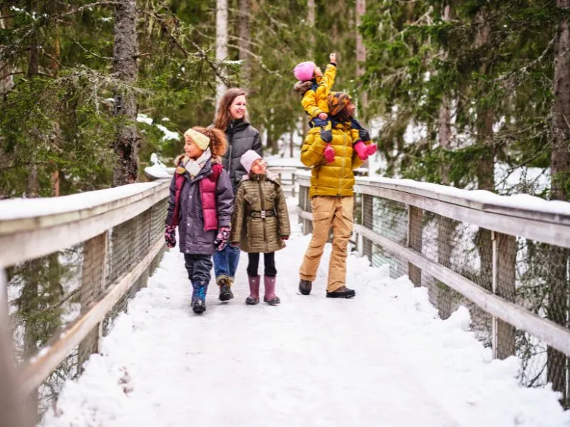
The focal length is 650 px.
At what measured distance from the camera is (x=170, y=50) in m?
10.1

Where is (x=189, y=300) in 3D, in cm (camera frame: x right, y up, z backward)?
(-99, -91, -673)

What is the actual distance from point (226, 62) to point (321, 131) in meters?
3.92

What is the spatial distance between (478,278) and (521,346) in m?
0.73

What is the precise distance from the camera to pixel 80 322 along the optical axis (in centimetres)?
370

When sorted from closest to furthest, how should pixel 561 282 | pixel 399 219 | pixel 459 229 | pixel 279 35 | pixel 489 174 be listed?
pixel 561 282, pixel 459 229, pixel 399 219, pixel 489 174, pixel 279 35

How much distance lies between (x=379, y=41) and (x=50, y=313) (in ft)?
47.9

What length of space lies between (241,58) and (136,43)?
34.1ft

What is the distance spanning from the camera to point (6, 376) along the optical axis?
1721mm

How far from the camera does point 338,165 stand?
22.4 feet

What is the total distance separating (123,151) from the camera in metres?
8.48

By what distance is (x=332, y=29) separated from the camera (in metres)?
31.8

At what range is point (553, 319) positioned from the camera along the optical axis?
13.0ft

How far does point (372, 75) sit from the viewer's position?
47.3 feet

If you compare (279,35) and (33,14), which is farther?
(279,35)

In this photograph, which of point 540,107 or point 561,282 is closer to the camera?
point 561,282

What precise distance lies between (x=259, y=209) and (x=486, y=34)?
8.56 metres

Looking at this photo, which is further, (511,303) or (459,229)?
(459,229)

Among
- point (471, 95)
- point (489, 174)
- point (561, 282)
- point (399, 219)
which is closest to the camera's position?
point (561, 282)

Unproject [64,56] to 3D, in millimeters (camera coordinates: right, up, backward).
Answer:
(-4549, 3241, -13320)

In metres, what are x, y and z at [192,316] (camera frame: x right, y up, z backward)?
(-0.87, -0.96, -6.03)

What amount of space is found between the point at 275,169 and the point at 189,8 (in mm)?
6706

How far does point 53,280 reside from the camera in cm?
400
